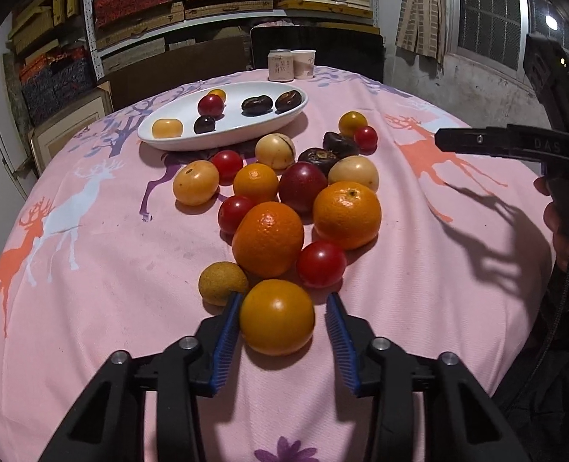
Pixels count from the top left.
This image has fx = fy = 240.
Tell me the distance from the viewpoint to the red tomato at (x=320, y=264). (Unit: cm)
Its depth is about 12.6 centimetres.

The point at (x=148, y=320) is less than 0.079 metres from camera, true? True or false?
false

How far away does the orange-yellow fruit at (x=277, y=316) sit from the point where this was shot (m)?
That's 0.096 metres.

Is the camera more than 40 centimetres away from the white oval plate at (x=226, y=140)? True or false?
false

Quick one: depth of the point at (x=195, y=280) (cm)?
Around 14.6 centimetres.

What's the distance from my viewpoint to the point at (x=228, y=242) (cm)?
I'd say 16.7 centimetres.

